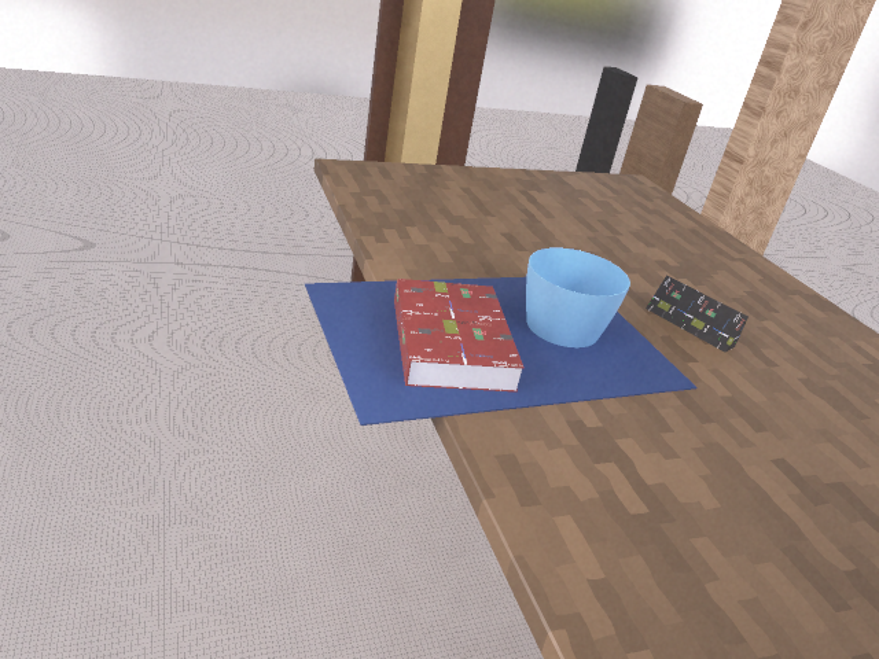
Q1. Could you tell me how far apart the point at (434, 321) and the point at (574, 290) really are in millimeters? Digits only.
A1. 243

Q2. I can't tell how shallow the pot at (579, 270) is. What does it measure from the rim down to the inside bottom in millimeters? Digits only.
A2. 84

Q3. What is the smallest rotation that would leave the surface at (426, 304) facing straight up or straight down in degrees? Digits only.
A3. 0

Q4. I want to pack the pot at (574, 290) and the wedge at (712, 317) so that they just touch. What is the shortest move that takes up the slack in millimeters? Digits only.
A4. 118

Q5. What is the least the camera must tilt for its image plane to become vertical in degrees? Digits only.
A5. 31

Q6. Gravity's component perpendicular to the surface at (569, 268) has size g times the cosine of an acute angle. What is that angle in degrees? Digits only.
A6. 81

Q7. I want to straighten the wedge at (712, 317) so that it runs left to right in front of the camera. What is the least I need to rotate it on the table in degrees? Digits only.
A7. 48

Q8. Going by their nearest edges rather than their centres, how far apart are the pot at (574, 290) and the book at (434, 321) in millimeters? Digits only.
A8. 39

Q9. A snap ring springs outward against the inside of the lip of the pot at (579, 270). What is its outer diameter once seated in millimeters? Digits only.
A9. 130

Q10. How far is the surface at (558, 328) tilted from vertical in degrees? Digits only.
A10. 14

